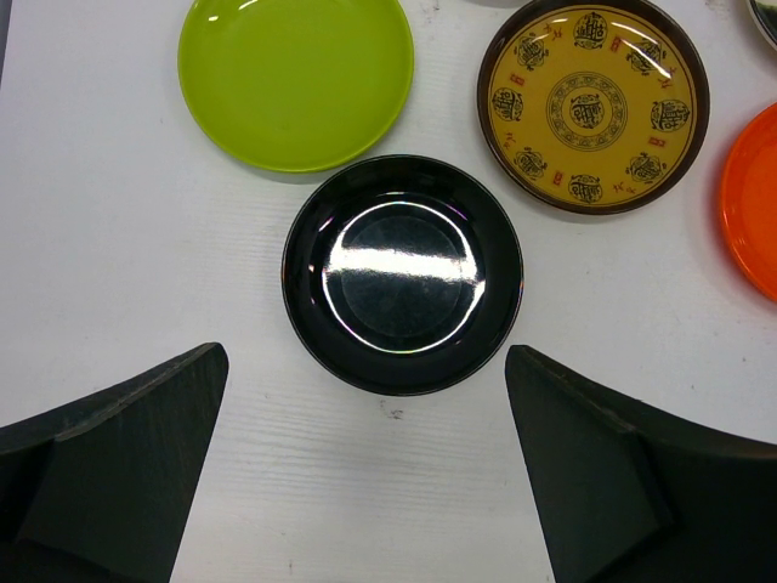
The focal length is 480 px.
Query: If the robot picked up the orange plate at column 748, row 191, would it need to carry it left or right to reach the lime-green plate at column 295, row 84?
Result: left
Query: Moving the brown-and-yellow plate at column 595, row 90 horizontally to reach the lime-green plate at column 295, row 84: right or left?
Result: left
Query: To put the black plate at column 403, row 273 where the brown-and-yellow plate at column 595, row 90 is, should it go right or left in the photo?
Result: right
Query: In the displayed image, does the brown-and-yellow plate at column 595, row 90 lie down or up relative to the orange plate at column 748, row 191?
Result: up
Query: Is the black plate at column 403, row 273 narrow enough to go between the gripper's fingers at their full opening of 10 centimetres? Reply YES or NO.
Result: NO
